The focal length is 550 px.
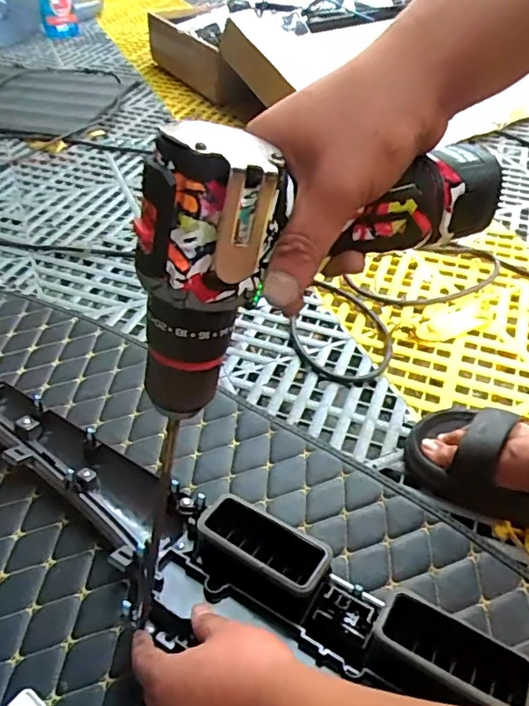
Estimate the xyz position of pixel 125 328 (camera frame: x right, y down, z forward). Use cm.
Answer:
(-20.4, -3.6, 80.7)

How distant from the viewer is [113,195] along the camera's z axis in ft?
3.61

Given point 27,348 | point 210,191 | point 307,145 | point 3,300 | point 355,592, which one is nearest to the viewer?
point 210,191

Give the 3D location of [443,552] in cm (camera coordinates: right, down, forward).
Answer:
(17.7, 19.8, 54.4)

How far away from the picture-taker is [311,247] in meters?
0.26

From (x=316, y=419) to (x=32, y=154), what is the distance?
3.177 ft

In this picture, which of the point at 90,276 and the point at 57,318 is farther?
the point at 90,276

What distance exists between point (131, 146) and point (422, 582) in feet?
3.66

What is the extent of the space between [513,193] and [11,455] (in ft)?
3.37

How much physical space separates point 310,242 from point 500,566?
1.404ft

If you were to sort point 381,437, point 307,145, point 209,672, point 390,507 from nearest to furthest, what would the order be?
point 307,145, point 209,672, point 390,507, point 381,437

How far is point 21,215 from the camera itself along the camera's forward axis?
3.455 feet

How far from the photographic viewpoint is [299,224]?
261 mm

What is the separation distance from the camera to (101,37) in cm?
200.1

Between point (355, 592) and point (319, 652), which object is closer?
point (319, 652)

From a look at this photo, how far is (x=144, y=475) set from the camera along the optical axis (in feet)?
1.94

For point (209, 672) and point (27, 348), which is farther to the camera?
point (27, 348)

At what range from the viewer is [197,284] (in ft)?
0.84

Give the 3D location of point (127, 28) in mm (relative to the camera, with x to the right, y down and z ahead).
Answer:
(-518, -1222, 2075)

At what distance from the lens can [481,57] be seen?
0.819 feet

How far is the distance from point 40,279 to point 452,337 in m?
0.65

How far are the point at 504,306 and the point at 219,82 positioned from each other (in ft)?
3.30

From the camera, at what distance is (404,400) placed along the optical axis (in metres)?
0.70
